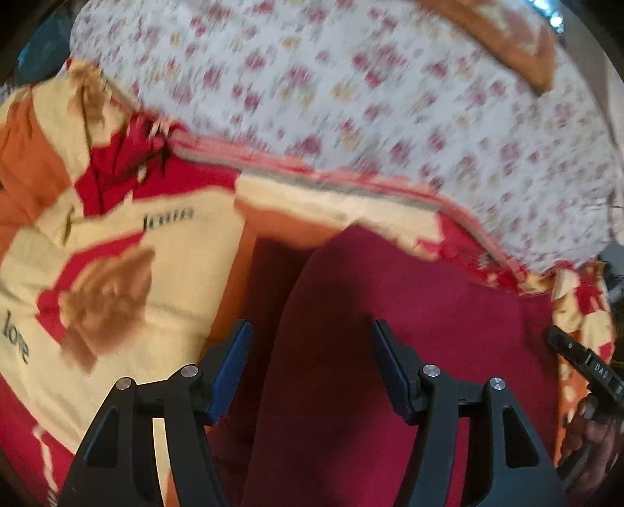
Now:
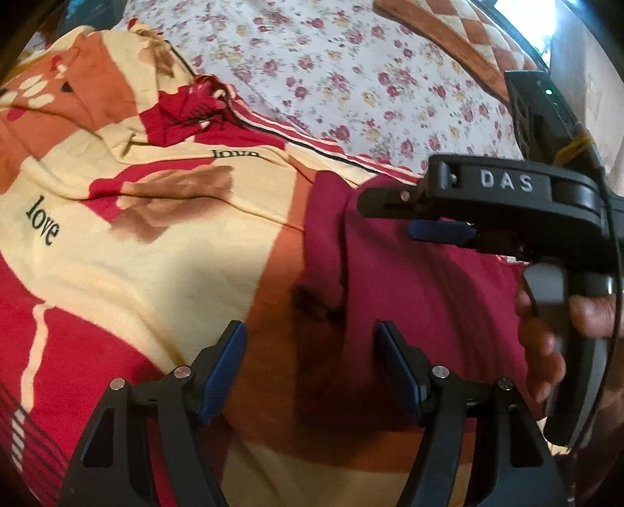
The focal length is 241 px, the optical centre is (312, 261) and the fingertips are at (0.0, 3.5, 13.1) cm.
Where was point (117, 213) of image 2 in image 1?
[63, 332]
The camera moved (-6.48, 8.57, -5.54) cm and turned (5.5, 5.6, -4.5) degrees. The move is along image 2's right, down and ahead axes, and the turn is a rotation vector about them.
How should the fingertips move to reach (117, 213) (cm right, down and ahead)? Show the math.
Same point in image 1: (63, 332)
Lens distortion: too large to triangulate
Estimated depth ≈ 13.5 cm
Right of the camera ≈ -14.7 cm
Down from the camera ≈ -3.7 cm
Offset = (right, down, depth) - fingertips = (-14.7, -3.7, 13.5) - (0.0, 3.5, 13.1) = (-14.7, -7.2, 0.4) cm
If I closed now, would that point be between the fingertips? no
